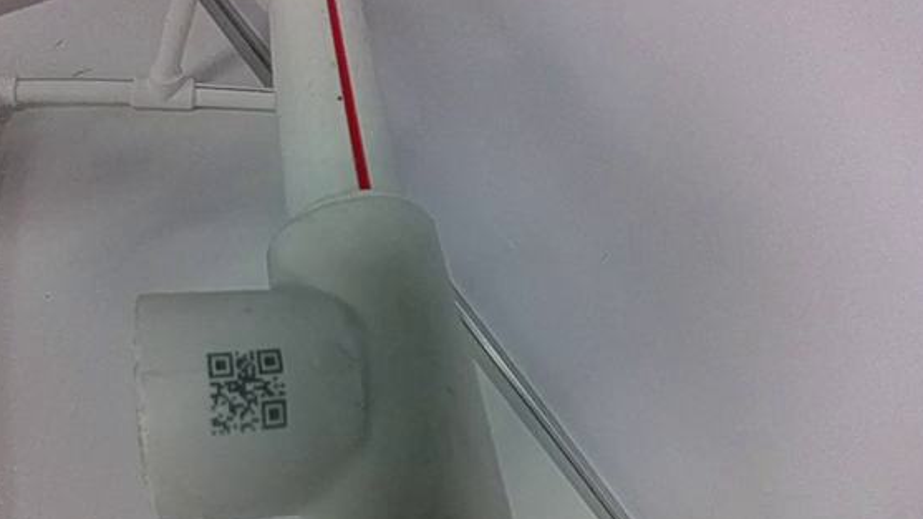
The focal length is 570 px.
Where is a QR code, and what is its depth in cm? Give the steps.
Pixel: (247, 388)
Opposite edges: (245, 351), (249, 431)
Size in pixels = √((249 − 245)² + (431 − 351)²) = 80 px
True size ≈ 1.1 cm
Depth = focal length × true size / size in pixels = 570 × 1.1 / 80 = 7.8 cm
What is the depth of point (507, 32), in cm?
44.2
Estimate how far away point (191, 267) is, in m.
0.481
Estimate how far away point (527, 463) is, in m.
0.579
